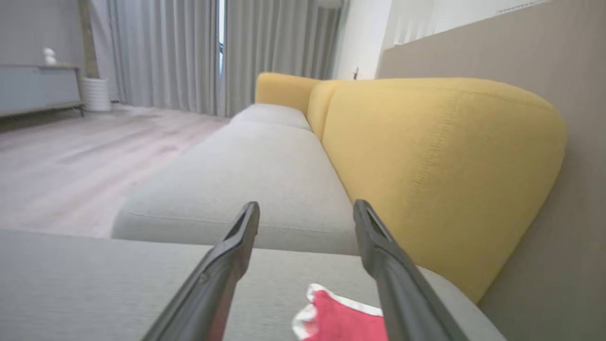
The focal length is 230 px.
camera range to the spot at (78,283) (millimeters): 255
measured depth of the spot at (86,17) (millimeters): 2250
the spot at (98,265) depth value (millimeters): 286
